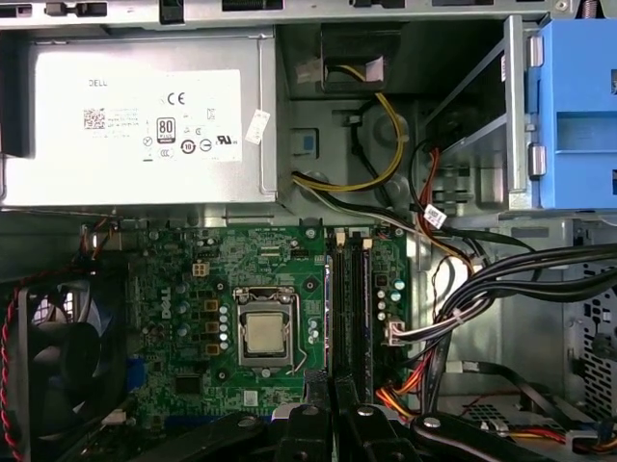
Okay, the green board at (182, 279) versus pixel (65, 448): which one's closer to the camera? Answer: pixel (65, 448)
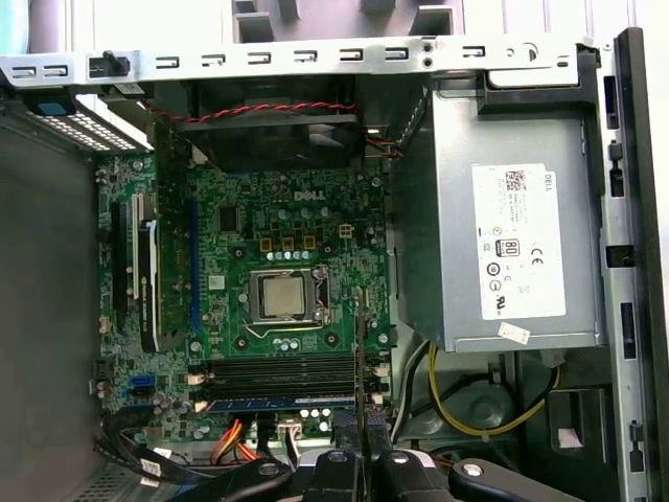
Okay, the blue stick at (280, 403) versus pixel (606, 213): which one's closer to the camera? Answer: pixel (606, 213)
